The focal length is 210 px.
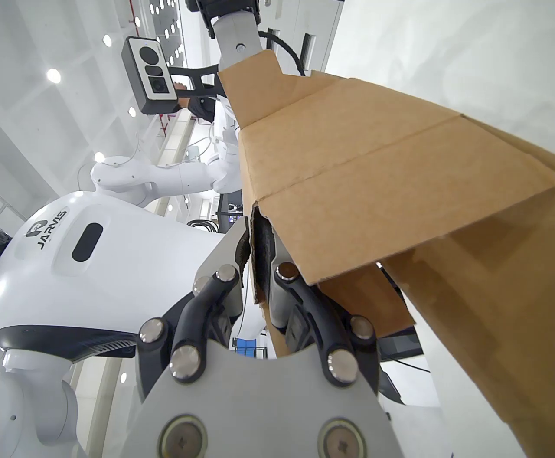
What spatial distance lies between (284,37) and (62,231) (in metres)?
0.875

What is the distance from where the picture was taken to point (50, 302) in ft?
0.858

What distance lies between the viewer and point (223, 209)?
1466mm

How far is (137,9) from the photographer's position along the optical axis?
449.4cm

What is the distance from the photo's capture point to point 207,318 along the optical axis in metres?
0.069

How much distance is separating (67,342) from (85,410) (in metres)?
5.337

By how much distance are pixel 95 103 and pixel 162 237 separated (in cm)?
527.9

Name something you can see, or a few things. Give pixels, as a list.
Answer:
- carton (390,174)

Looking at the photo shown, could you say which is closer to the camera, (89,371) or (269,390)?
(269,390)

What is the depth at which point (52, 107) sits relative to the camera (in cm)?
304.3

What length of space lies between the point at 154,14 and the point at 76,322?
7311 mm

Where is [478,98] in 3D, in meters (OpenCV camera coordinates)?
(0.202, -0.119, 0.178)

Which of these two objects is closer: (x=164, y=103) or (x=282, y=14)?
(x=164, y=103)

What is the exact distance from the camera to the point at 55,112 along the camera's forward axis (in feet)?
10.192

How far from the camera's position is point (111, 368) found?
3895 mm

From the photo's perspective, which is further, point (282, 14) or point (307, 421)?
point (282, 14)

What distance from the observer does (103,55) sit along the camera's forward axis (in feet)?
13.007

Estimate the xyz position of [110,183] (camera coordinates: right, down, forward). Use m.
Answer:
(-0.359, -0.088, 0.463)
